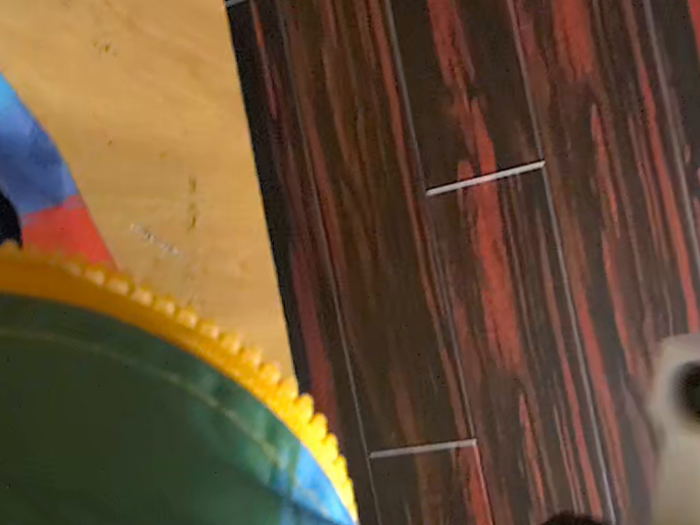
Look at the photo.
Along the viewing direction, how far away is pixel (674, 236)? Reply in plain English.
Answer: The photo places pixel (674, 236) at a depth of 57.9 cm.
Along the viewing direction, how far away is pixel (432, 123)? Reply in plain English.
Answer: The photo places pixel (432, 123) at a depth of 64.2 cm.
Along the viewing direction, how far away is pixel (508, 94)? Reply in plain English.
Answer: The photo places pixel (508, 94) at a depth of 61.9 cm.
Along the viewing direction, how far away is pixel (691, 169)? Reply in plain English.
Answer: The photo places pixel (691, 169) at a depth of 57.3 cm.
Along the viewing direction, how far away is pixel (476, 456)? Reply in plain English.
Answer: The photo places pixel (476, 456) at a depth of 64.7 cm.
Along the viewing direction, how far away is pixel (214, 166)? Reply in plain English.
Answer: The photo places pixel (214, 166) at a depth of 57.5 cm.
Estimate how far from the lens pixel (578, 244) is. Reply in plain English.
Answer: The range from the camera to pixel (578, 244) is 60.5 cm.
